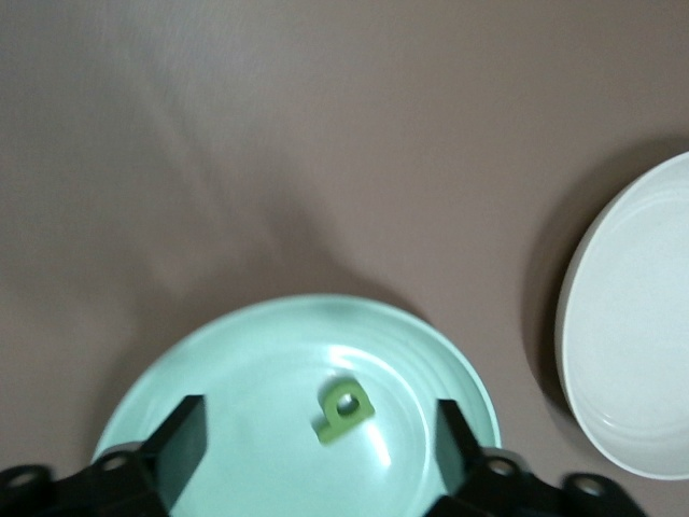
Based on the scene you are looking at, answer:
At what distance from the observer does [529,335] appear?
0.818 ft

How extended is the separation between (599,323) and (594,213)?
0.067m

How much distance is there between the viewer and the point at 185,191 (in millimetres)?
194

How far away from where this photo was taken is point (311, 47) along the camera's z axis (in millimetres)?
198

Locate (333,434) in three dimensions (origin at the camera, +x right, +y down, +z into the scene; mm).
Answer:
(-8, 89, 216)

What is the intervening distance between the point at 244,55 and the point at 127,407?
0.544 feet

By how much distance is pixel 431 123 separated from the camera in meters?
0.217

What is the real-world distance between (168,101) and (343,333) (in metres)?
0.136

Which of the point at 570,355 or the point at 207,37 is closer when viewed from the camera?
the point at 207,37

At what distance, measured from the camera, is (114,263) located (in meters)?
0.191

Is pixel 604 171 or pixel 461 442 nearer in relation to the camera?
pixel 461 442

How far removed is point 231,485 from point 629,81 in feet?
1.029

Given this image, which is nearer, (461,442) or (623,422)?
(461,442)

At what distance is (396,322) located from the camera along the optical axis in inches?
8.31

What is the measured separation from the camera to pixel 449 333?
0.776ft

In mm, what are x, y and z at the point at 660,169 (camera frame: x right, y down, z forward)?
(178, -53, 236)

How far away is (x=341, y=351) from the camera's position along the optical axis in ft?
0.702
